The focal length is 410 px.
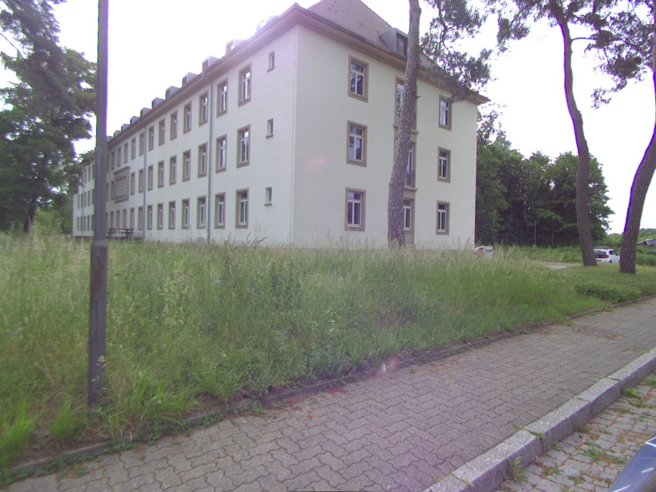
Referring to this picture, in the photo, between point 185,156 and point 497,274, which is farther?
point 185,156

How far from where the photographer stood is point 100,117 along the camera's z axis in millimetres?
2871

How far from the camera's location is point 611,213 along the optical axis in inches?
2569

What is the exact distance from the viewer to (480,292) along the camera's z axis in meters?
7.19

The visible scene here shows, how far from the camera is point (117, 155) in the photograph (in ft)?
154

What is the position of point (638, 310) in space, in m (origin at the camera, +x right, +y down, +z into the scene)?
(7.04, 1.39, 9.17)

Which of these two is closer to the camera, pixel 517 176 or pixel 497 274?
pixel 497 274

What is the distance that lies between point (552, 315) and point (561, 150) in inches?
2847

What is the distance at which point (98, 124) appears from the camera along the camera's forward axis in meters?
2.91

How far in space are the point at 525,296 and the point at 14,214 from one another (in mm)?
46512

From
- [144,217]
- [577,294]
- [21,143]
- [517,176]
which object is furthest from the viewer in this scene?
[517,176]

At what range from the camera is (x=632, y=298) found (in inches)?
420

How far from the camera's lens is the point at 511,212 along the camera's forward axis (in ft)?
251

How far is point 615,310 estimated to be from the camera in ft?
29.0

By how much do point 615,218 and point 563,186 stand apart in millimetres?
8446

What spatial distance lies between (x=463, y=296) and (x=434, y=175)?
847 inches

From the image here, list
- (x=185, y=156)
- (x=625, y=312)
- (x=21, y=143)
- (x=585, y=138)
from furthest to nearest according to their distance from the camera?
(x=21, y=143) > (x=185, y=156) > (x=585, y=138) > (x=625, y=312)

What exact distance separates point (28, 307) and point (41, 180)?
4727 cm

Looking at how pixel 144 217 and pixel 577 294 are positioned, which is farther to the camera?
pixel 144 217

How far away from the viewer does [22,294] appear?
3415 mm

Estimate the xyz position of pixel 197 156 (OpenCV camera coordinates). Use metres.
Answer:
(-9.24, -6.09, 28.81)

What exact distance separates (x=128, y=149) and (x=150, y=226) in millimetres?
11469

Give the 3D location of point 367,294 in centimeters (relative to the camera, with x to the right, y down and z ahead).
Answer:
(55, 65, 561)
